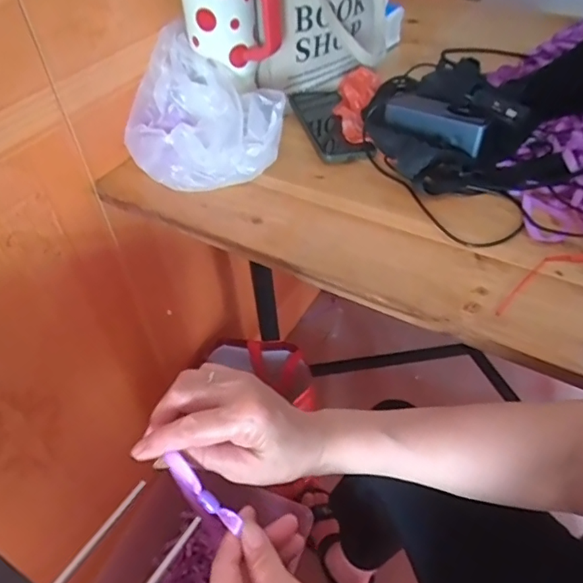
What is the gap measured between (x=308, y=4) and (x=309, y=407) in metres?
0.65

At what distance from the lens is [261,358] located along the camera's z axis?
1056mm

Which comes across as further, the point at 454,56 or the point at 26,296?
the point at 454,56

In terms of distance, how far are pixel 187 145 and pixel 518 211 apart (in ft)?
1.27

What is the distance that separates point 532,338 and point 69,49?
0.56 m

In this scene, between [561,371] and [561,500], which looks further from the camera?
[561,371]

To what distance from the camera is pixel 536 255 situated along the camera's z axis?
0.53m

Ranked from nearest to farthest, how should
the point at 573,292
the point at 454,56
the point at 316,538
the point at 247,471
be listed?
the point at 247,471 → the point at 573,292 → the point at 454,56 → the point at 316,538

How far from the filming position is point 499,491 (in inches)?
15.67

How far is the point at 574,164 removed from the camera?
58.1cm

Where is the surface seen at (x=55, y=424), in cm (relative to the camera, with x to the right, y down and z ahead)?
(-32.6, 18.5, 74.4)

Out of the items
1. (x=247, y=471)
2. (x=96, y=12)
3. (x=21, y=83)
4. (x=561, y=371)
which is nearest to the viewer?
(x=247, y=471)

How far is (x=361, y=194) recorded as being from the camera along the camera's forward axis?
61.1cm

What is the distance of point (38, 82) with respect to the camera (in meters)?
0.56

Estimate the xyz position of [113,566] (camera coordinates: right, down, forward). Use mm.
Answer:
(-304, 472, 919)

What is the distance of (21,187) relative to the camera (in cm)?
58.3

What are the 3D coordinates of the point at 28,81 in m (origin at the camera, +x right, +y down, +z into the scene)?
(-0.270, -0.217, 0.550)

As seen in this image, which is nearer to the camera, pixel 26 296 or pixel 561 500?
pixel 561 500

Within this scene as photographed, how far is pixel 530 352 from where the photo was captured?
0.44m

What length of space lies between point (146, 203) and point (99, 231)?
110 mm

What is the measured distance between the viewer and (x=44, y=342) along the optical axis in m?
0.68

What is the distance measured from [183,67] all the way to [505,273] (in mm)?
469

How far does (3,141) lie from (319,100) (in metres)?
0.44
